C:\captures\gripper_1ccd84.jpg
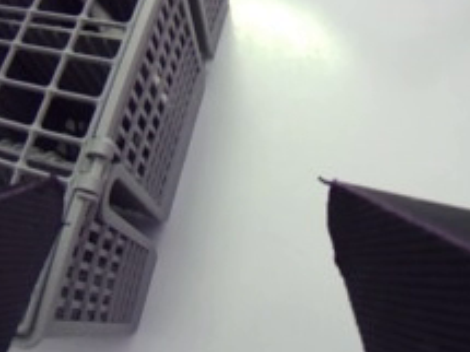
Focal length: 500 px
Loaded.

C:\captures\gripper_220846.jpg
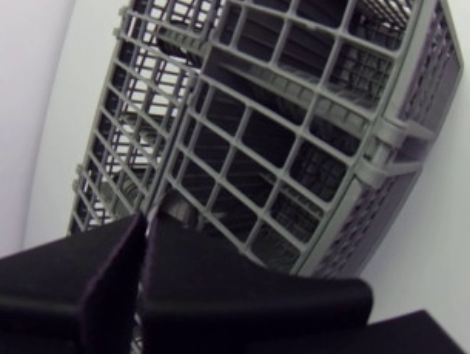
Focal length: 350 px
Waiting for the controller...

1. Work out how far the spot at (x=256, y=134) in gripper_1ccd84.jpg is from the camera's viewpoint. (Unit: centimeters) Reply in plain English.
The camera is 27.3 centimeters from the spot at (x=256, y=134) in gripper_1ccd84.jpg.
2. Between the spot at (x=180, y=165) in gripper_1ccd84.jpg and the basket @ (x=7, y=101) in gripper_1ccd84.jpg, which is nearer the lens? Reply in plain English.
The closer one is the basket @ (x=7, y=101) in gripper_1ccd84.jpg.
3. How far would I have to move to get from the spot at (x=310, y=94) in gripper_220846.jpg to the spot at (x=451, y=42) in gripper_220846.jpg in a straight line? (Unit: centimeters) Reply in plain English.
About 7.5 centimeters, straight-line.
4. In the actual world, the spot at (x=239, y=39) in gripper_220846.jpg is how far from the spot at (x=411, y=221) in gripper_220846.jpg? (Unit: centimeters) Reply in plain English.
Best guess: 14.7 centimeters.
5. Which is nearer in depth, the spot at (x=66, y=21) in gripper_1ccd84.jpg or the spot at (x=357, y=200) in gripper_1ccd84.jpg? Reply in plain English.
The spot at (x=357, y=200) in gripper_1ccd84.jpg sits closer.
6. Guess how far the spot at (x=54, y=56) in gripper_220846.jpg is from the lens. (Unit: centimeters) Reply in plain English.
Roughly 54.3 centimeters from the viewpoint.
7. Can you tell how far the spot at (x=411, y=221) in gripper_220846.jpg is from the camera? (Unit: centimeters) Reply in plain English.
18.8 centimeters from the camera.
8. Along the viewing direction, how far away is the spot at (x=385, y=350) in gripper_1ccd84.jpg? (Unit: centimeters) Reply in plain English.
It's roughly 8.1 centimeters from the lens.
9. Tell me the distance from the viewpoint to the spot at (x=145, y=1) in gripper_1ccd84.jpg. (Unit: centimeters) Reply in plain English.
I'd say 16.1 centimeters.
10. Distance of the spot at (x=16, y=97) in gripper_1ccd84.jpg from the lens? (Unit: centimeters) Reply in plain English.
Roughly 16.1 centimeters.
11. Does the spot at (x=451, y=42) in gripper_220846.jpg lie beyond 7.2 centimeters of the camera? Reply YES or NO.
YES
